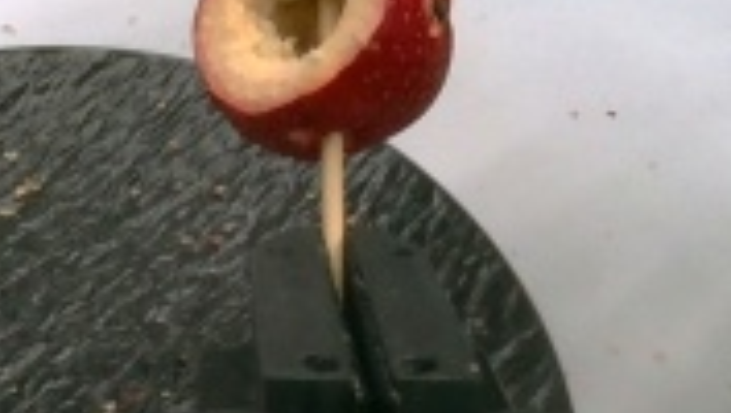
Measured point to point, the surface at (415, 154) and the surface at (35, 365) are 14.4 centimetres apart.
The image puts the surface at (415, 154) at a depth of 29.0 centimetres.
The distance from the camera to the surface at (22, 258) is 20.7 centimetres.
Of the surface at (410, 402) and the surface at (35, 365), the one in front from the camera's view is the surface at (410, 402).
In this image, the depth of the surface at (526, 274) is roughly 26.4 centimetres.
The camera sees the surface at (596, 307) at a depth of 26.1 centimetres.
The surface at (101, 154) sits 23.4 centimetres from the camera.
